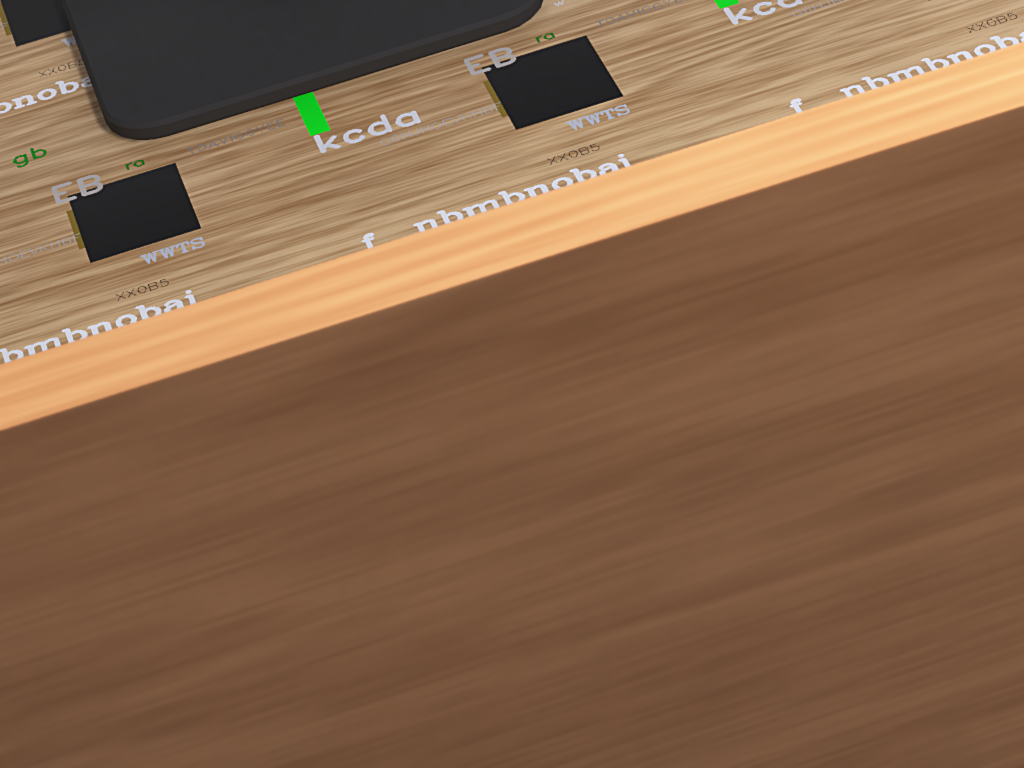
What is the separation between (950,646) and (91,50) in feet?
3.368

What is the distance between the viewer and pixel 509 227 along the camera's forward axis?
0.653m

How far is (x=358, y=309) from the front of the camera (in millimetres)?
641

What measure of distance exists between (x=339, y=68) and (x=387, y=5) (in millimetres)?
53

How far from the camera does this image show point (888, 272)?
26.32 inches

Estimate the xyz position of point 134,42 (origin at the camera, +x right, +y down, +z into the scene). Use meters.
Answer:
(-0.184, -0.167, 1.687)

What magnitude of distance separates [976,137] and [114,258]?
0.946 m

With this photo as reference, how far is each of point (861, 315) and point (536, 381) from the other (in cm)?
6.6

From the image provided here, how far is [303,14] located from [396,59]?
6.4 centimetres

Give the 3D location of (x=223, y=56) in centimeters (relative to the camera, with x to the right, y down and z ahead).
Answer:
(-13.9, -15.8, 166.2)

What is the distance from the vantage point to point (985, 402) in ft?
2.278

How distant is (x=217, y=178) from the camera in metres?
1.599

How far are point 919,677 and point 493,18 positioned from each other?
3.115 feet

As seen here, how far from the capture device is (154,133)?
163.0 centimetres

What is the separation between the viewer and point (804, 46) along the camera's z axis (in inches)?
62.97

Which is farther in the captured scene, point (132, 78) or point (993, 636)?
point (132, 78)

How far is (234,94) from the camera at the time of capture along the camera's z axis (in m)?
1.634

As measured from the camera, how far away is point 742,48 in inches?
63.28

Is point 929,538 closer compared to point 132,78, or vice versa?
point 929,538

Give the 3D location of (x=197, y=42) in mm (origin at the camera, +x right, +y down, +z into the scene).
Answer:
(-153, -166, 1677)
